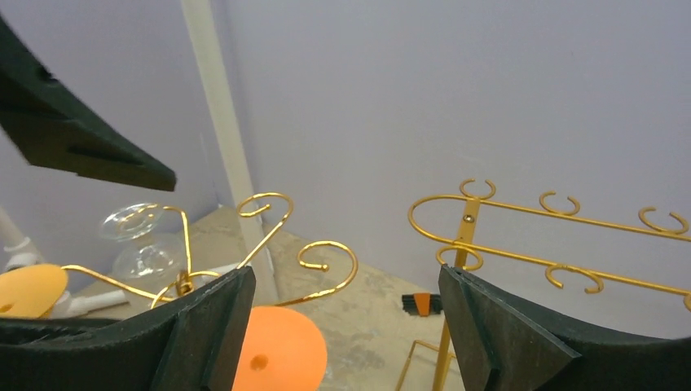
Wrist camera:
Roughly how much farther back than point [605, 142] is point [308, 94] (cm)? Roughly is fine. Around 22 centimetres.
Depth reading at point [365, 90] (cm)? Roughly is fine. Around 57 centimetres.
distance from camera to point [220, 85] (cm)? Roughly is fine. Around 36 centimetres.
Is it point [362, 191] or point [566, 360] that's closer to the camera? Point [566, 360].
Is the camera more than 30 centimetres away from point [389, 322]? Yes.
